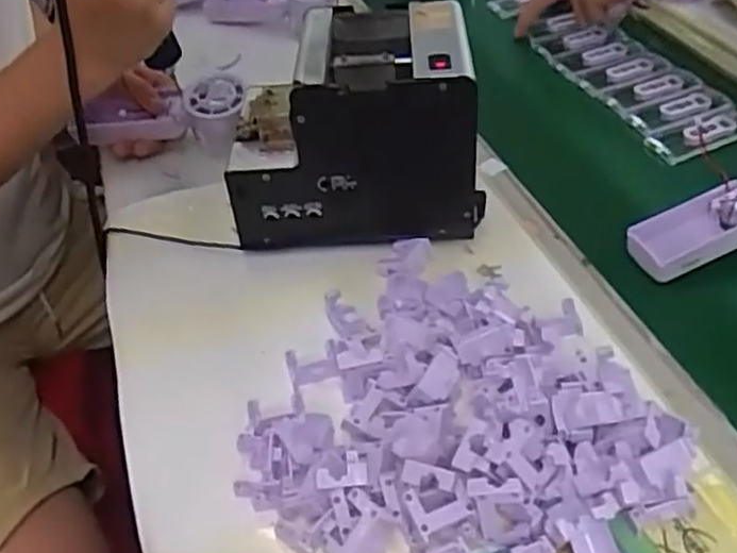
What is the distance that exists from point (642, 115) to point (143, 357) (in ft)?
1.727

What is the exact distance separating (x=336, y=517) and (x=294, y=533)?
0.027 meters

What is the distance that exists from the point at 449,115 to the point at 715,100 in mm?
371

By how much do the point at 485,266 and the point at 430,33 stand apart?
177mm

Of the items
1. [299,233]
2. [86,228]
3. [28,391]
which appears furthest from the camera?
[86,228]

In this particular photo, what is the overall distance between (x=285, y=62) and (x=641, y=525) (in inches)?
28.17

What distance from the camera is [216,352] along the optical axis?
53.6 centimetres

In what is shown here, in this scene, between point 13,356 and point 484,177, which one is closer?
point 484,177

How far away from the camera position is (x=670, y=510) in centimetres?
39.8

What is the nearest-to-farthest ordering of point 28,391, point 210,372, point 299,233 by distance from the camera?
point 210,372 < point 299,233 < point 28,391

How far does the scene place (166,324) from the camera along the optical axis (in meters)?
0.573

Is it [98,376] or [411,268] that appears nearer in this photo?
[411,268]

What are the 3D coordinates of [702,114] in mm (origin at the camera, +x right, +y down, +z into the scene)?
(319, -155, 722)

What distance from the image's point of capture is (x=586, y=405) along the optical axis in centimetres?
42.9

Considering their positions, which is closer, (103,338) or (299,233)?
(299,233)

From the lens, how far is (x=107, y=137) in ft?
2.337

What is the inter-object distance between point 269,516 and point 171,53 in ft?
1.346

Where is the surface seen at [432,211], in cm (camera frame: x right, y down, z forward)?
(4.8, -4.9, 56.8)

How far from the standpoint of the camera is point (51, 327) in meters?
0.845

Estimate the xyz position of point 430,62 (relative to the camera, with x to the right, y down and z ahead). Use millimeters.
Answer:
(42, -145, 511)

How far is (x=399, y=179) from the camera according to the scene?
0.554 m

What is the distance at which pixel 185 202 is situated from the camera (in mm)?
663

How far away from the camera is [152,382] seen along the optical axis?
0.526 meters
